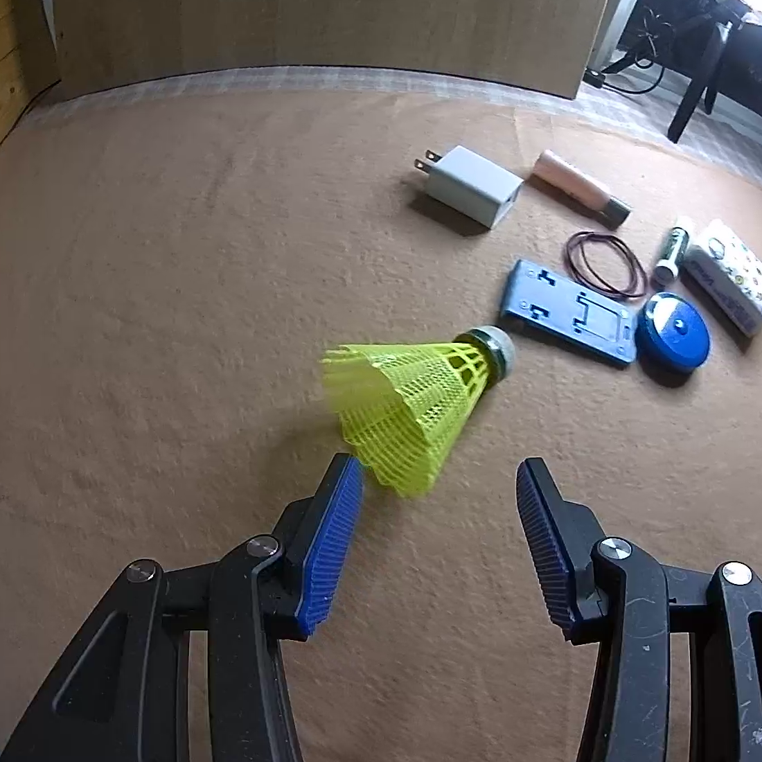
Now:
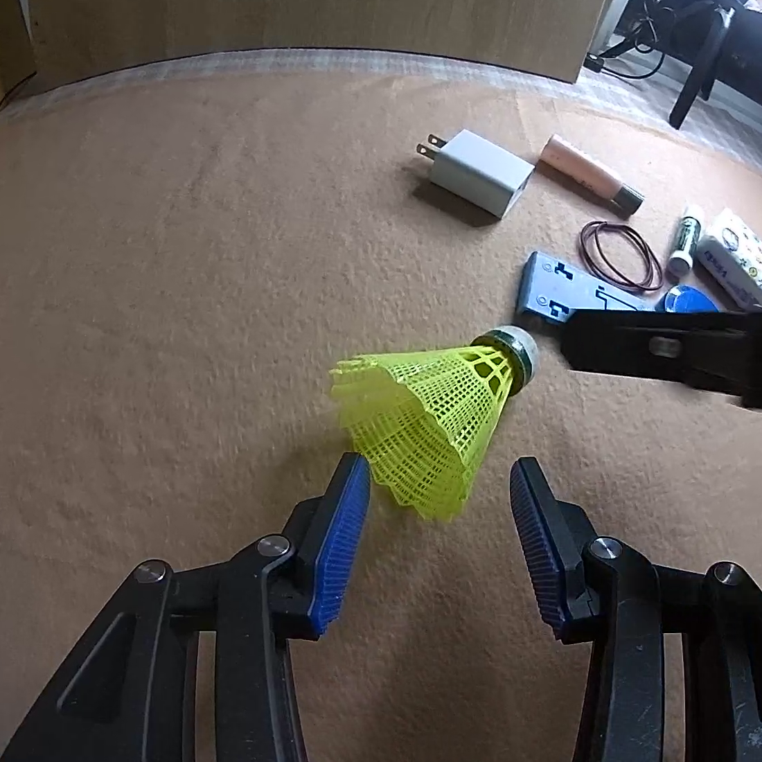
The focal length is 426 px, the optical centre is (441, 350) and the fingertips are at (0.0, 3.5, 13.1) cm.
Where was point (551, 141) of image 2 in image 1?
[542, 156]
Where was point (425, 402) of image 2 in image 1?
[399, 386]
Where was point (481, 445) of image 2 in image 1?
[450, 428]
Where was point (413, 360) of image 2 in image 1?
[391, 350]
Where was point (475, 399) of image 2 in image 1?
[446, 387]
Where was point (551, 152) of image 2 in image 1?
[542, 166]
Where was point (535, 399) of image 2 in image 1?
[513, 394]
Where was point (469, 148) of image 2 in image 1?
[462, 163]
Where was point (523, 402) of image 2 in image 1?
[501, 397]
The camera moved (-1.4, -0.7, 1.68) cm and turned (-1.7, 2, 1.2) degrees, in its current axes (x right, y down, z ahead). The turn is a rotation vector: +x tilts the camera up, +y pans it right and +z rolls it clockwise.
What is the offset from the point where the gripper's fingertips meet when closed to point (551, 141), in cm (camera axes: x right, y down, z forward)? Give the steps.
In image 1: (542, 156)
Lens distortion: too large to triangulate
Depth by eye ≈ 23.9 cm
Right of the camera ≈ 7.0 cm
Down from the camera ≈ -13.2 cm
Offset = (right, down, depth) - fingertips = (7.0, -13.2, 23.9) - (0.0, 3.5, 13.1) = (7.0, -16.7, 10.8) cm
Is that point where the fingertips would close? no
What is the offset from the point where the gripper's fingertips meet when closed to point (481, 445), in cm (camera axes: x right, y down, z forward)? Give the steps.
In image 1: (450, 428)
Lens distortion: small
With the camera's turn undone = (450, 428) rotated by (1.7, -2, -1.2) degrees = (437, 415)
Parallax in x = 437 - 481 = -44 px
Pixels from centre = 437 - 441 = -4 px
Depth = (focal length * move right - pixels from centre * move ahead) / parallax = (426 * (-1.4) - (-4) * 1.68) / (-44) = (-596.4 - (-6.72)) / (-44) = -589.68 / (-44) = 13.4 cm
Right of the camera = (x - centre x) * depth / focal length = (481 - 441) * 13.4 / 426 = 1.3 cm
Down from the camera = (y - centre y) * depth / focal length = (445 - 350) * 13.4 / 426 = 3.0 cm
Offset = (right, down, depth) - fingertips = (1.3, 3.0, 13.4) - (0.0, 3.5, 13.1) = (1.3, -0.5, 0.3) cm
Is that point where the fingertips would close? yes
